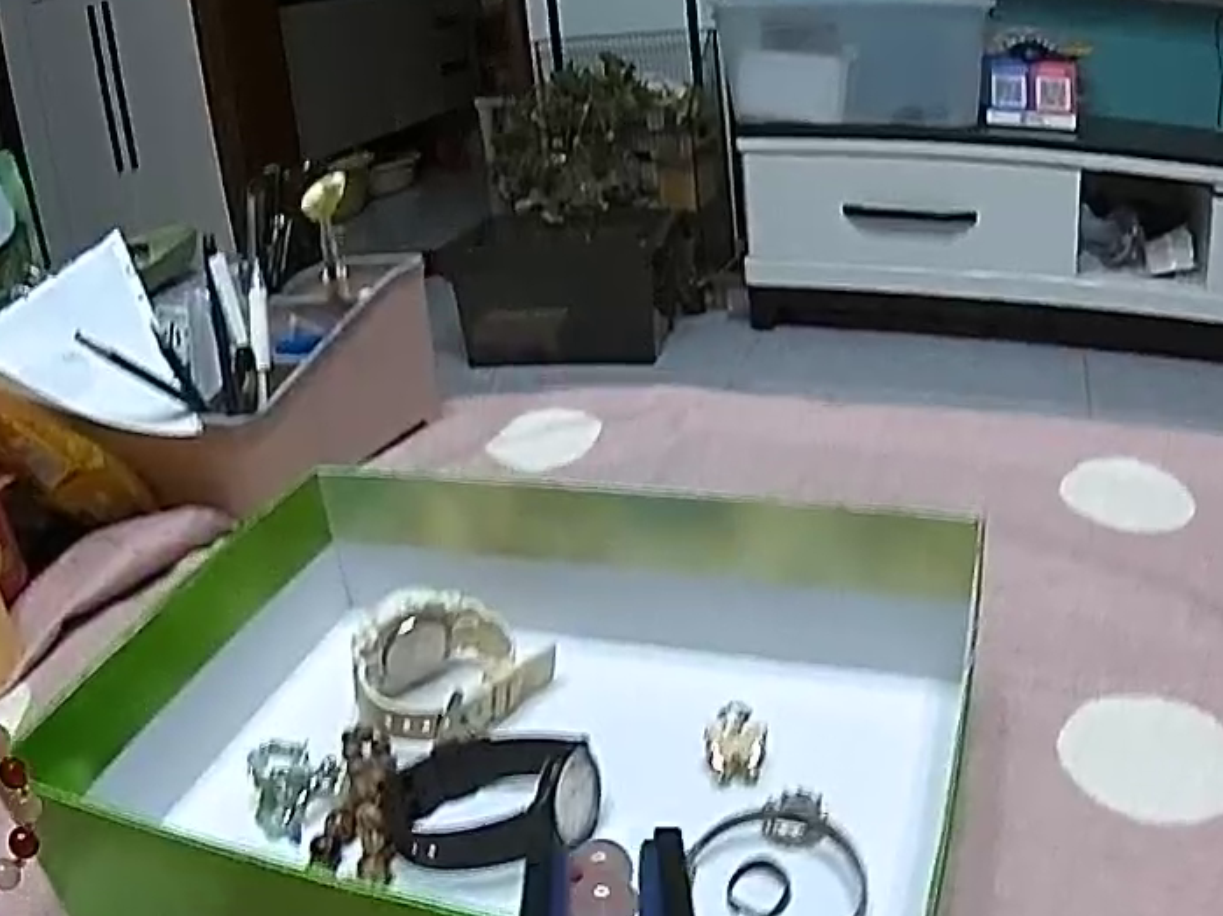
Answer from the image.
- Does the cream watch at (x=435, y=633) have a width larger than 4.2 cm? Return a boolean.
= true
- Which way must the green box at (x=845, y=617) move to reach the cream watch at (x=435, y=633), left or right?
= left
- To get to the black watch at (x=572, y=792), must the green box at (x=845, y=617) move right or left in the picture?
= left
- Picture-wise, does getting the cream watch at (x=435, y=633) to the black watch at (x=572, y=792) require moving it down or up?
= down
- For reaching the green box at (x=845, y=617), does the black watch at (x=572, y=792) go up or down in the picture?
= up
